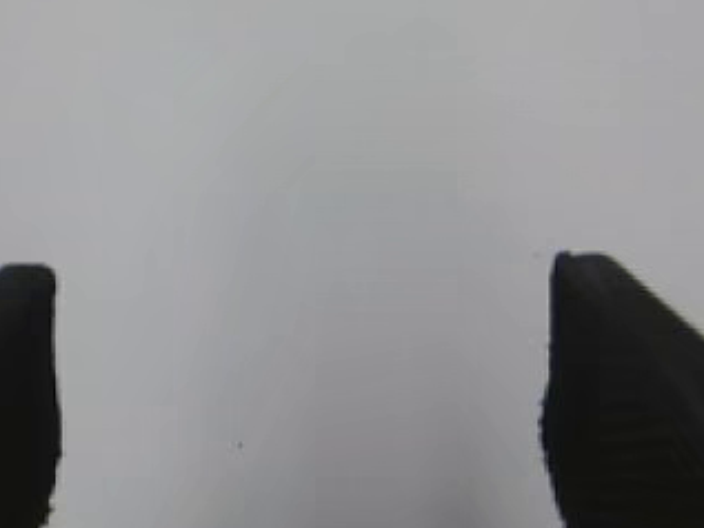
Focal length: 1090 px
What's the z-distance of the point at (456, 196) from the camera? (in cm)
39.1 cm
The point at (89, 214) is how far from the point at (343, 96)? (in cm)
10.4 cm
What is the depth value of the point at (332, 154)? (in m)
0.394 m
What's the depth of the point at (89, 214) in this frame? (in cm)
37.2 cm
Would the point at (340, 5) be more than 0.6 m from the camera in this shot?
No
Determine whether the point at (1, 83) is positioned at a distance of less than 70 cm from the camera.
Yes
